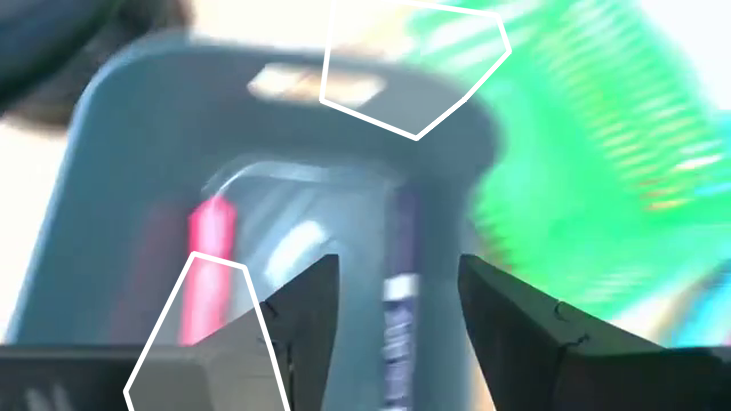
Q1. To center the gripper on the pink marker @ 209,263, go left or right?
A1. left

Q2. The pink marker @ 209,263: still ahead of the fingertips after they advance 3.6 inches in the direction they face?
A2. nope

